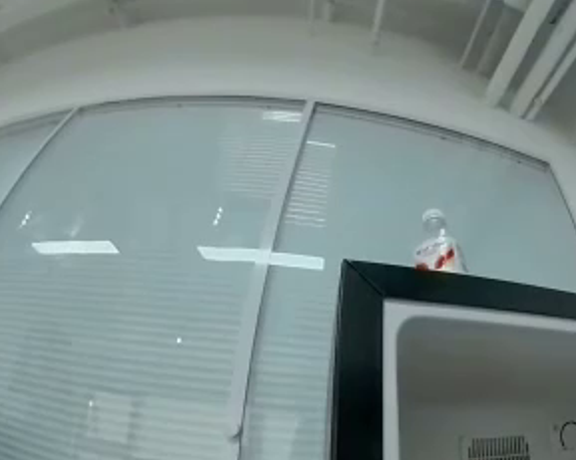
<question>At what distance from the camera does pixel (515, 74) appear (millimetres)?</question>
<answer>1200</answer>
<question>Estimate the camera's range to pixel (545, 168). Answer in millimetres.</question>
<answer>1031</answer>
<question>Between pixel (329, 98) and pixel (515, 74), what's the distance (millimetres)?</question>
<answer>908</answer>
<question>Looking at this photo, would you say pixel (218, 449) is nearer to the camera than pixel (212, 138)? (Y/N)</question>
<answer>Y</answer>
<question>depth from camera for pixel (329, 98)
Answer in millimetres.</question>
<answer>1222</answer>
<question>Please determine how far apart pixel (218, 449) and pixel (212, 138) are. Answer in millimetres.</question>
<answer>941</answer>
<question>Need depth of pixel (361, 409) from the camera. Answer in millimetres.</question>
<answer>103</answer>
